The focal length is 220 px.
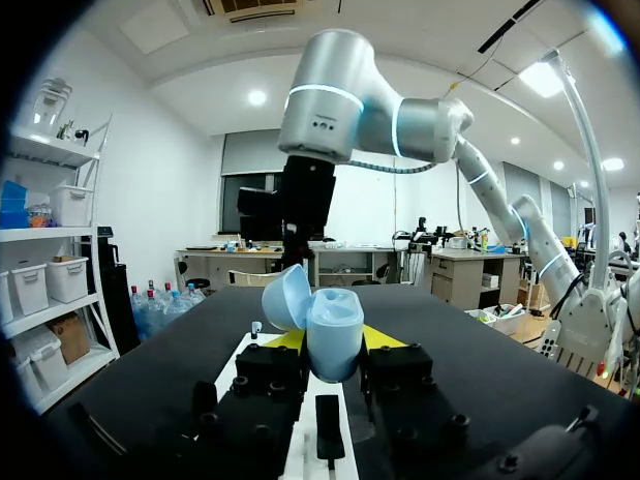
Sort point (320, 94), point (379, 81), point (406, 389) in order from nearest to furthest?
point (406, 389) → point (320, 94) → point (379, 81)

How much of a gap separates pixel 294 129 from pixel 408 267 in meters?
2.56

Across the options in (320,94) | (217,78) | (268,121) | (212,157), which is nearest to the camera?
(320,94)

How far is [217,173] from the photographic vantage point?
9.494ft

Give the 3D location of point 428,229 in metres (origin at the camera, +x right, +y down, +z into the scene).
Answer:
(1.510, -0.158, 2.772)

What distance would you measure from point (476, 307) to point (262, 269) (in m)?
2.43

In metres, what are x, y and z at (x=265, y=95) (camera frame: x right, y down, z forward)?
(-0.636, -1.613, 2.000)

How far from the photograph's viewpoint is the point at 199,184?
2.71 meters

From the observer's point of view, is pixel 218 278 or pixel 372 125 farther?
pixel 218 278

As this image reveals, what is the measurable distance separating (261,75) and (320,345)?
91.90 inches

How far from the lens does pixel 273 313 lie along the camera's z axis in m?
0.11

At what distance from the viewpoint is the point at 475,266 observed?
1597 mm

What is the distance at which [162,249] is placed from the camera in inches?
77.40

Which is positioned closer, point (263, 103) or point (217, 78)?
point (217, 78)

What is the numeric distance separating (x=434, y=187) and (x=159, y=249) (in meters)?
3.61

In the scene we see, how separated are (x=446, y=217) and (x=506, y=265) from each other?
1.33 meters

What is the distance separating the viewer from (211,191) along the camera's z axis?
2.88 meters

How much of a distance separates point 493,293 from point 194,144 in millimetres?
4099

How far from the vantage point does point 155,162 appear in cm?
176.5

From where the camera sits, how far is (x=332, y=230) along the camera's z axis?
284.2 cm

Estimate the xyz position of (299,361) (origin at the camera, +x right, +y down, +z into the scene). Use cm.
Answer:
(-0.9, 5.0, 8.0)

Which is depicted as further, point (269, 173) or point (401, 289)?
point (269, 173)

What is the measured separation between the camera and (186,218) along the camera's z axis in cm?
245.1
